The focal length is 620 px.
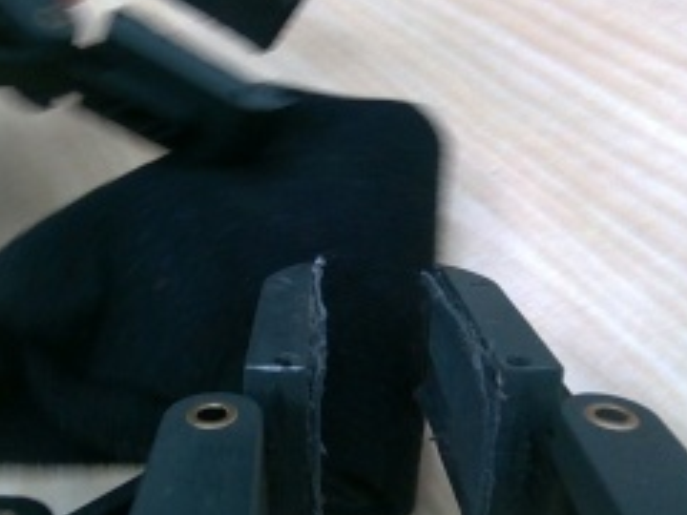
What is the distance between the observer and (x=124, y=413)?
120mm

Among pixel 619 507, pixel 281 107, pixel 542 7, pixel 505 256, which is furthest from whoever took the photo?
pixel 542 7

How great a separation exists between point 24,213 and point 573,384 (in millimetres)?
165

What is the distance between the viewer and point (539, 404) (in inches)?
2.86

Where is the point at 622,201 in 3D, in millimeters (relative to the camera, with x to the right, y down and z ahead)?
(69, -14, 156)

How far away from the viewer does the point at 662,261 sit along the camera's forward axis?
5.67 inches

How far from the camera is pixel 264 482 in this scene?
0.065m

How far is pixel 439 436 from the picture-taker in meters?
0.094

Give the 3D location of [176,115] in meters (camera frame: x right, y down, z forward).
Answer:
(-0.034, -0.028, 0.125)

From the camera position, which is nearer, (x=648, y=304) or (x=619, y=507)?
(x=619, y=507)

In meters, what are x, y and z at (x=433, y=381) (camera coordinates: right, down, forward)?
(0.014, 0.019, 0.096)

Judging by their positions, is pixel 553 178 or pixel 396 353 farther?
pixel 553 178

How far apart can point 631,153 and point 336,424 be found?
4.50 inches

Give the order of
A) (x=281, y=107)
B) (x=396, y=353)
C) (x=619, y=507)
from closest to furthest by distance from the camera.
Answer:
1. (x=619, y=507)
2. (x=396, y=353)
3. (x=281, y=107)

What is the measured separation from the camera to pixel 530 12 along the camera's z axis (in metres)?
0.210

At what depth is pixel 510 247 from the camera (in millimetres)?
153

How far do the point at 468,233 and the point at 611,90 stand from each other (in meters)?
0.066

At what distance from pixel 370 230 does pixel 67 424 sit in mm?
73

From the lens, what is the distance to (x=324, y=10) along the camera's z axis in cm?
23.2

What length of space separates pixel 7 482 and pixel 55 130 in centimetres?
13.1

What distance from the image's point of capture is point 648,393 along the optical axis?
0.413ft

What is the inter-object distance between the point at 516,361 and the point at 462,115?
12.4 cm

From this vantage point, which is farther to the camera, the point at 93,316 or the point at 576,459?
the point at 93,316
